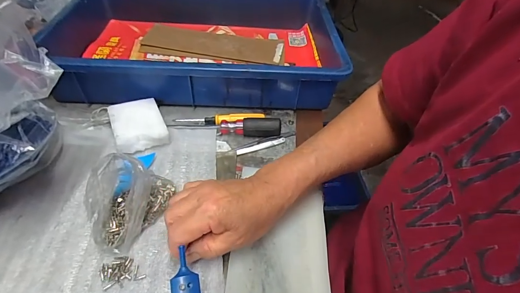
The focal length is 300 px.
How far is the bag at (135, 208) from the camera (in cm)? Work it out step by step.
Endpoints: (143, 165), (94, 242)
True span: about 8.6 cm
Apparent span = sqrt((143 - 94)^2 + (242 - 165)^2) = 91 px
Distance = focal length * true span / apparent span = 300 * 8.6 / 91 = 28.4 cm
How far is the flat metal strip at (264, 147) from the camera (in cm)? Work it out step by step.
Endpoints: (236, 153), (285, 139)
True span: about 6.7 cm
Apparent span = sqrt((285 - 236)^2 + (153 - 139)^2) = 51 px
Distance = focal length * true span / apparent span = 300 * 6.7 / 51 = 39.4 cm
